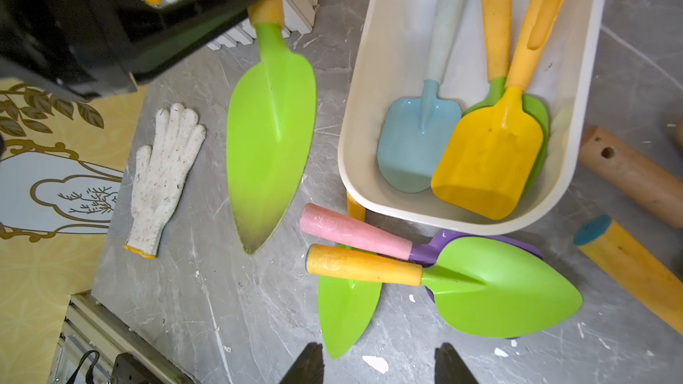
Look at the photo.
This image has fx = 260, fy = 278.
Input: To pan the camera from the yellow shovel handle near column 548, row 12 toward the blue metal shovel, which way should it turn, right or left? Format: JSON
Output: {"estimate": "left"}
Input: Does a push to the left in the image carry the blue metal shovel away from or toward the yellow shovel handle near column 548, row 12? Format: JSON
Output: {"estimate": "away from"}
